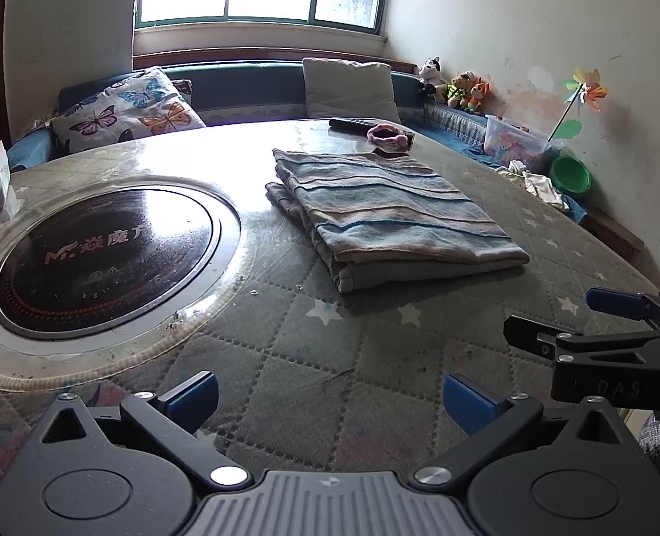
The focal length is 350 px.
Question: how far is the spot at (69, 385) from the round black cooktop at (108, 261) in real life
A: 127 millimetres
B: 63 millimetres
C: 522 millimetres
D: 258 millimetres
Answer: A

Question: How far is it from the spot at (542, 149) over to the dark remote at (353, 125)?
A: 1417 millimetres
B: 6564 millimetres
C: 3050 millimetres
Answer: A

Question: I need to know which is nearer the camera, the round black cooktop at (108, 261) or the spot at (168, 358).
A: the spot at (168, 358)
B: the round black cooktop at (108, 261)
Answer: A

